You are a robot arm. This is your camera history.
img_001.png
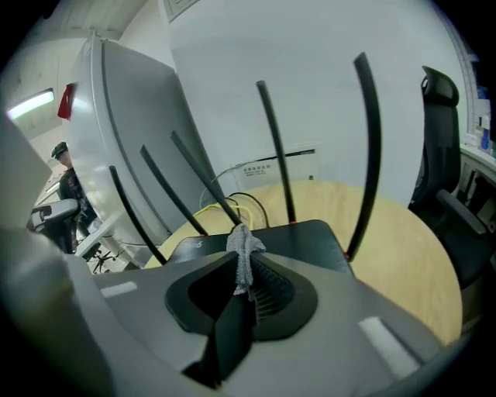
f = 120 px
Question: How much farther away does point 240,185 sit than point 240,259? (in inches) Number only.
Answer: 14.8

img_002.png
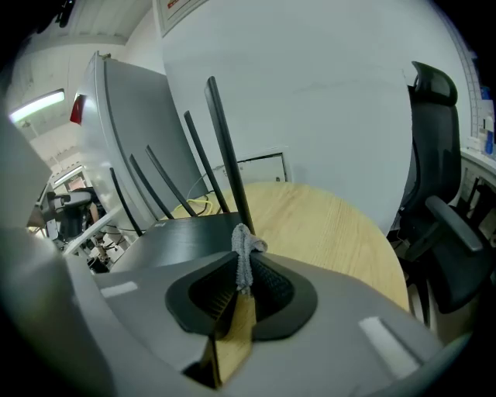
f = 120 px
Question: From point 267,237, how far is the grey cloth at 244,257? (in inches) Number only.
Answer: 3.6

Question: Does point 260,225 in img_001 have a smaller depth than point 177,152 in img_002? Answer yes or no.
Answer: Yes

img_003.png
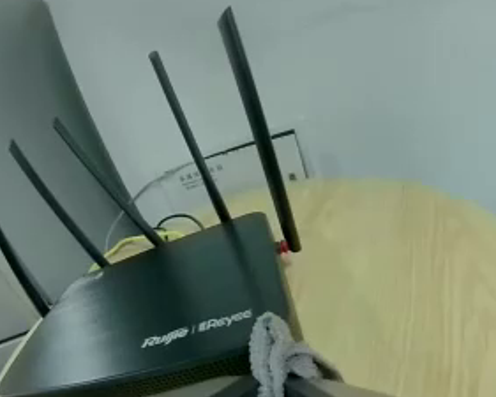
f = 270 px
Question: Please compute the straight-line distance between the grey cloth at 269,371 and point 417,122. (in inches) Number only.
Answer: 20.1

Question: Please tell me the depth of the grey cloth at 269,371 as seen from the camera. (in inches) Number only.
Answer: 3.6

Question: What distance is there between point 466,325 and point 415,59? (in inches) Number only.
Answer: 18.2

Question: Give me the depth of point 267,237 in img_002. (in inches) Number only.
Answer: 7.2

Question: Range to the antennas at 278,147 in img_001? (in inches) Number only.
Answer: 4.9

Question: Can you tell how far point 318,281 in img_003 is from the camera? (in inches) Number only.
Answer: 7.9

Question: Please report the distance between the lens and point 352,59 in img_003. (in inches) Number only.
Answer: 16.8

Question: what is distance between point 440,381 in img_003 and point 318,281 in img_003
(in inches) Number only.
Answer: 4.6

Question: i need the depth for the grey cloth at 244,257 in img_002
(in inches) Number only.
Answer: 3.9

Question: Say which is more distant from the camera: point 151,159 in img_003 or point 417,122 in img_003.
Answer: point 151,159 in img_003

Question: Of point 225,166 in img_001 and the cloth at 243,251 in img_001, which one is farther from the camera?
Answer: point 225,166 in img_001

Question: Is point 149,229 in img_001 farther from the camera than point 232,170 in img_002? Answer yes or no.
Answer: Yes

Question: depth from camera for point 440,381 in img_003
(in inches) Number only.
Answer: 3.6

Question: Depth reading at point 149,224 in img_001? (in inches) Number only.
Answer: 10.9

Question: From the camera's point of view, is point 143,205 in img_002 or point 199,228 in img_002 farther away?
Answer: point 143,205 in img_002

